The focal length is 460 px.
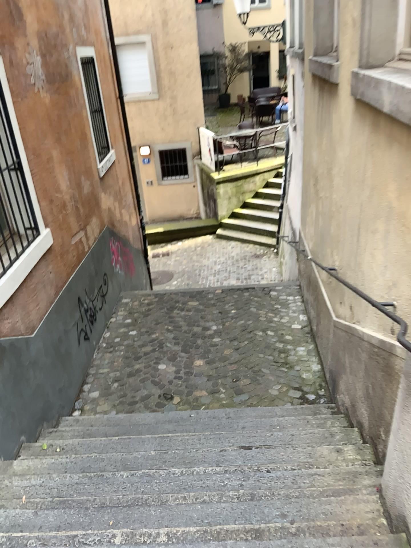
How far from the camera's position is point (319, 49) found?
14.4 ft

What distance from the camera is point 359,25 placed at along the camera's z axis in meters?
2.65

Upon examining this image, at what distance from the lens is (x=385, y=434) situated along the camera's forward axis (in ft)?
7.65

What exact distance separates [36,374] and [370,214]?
2.58 metres

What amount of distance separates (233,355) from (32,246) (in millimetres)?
2278

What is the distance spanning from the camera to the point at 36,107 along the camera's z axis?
3.98m

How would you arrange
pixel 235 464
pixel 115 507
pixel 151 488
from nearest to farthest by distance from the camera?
pixel 115 507 → pixel 151 488 → pixel 235 464

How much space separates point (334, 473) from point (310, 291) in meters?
2.69

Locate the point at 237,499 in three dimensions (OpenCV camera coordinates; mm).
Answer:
(159, 1110, 2199)

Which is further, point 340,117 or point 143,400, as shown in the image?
point 143,400

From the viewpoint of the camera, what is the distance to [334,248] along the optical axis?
145 inches

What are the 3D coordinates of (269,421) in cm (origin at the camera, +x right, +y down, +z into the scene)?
(49, 115, 341)

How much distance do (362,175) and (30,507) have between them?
101 inches

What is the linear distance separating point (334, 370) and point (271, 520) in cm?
198

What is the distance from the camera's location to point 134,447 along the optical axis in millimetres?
3057

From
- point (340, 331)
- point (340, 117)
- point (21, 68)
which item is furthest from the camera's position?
point (21, 68)

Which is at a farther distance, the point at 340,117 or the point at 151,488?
the point at 340,117

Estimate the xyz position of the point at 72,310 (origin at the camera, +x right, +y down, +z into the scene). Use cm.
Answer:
(-125, 40, 434)

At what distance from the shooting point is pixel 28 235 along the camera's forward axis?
3605mm

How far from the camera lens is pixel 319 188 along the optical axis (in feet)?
14.2

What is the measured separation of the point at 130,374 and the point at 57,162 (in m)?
2.16

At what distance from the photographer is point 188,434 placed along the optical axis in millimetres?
3254

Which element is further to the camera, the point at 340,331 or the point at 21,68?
the point at 21,68
